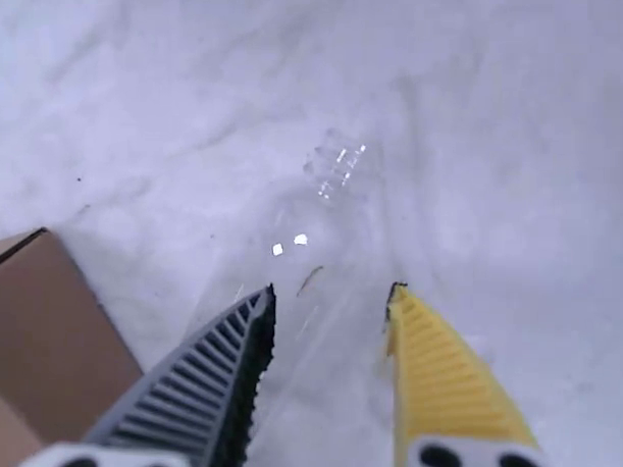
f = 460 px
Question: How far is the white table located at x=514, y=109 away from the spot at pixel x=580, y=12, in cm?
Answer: around 3.1 cm

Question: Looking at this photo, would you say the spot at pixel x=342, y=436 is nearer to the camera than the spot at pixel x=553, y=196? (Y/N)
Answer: N

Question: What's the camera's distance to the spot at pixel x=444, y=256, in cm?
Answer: around 15.9 cm

